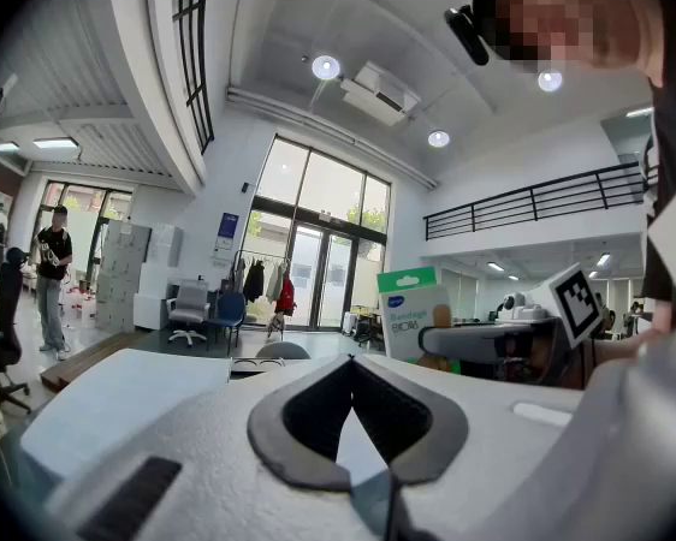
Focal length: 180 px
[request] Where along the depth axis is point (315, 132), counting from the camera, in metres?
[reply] 3.863 metres
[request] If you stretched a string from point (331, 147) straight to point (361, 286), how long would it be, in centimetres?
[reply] 366.5 centimetres
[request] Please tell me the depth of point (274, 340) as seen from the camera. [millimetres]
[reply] 3160 millimetres
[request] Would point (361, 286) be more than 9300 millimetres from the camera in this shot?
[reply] no
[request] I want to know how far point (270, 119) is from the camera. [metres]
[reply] 3.400 metres
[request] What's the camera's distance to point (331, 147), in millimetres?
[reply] 4049 millimetres
